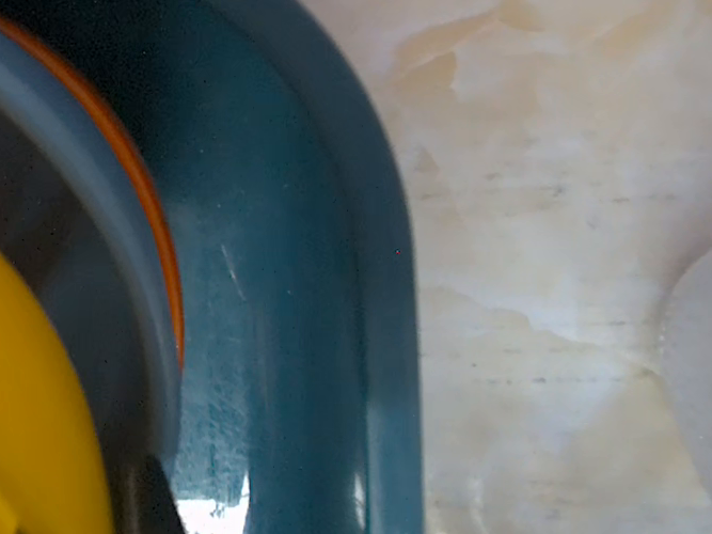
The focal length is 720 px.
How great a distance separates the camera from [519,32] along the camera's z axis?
16.9 cm

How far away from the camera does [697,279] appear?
18.2 centimetres

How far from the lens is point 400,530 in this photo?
0.393 feet

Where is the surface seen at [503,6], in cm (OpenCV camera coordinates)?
(3.1, -5.2, 16.6)

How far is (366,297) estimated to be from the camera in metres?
0.107

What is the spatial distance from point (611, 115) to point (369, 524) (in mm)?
101

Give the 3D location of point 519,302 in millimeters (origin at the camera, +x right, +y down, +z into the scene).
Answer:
(33, 5, 190)

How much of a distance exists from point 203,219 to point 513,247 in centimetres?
6.9

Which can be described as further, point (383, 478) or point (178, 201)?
point (178, 201)

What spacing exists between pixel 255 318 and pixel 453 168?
0.182 ft

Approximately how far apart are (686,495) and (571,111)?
0.085 m

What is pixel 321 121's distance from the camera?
9.8cm

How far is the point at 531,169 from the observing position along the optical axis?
179mm

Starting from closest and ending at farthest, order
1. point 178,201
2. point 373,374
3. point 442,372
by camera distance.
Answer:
point 373,374
point 178,201
point 442,372

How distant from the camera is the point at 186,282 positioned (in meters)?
0.178

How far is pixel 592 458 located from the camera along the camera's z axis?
20.4cm

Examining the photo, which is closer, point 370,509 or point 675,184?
point 370,509
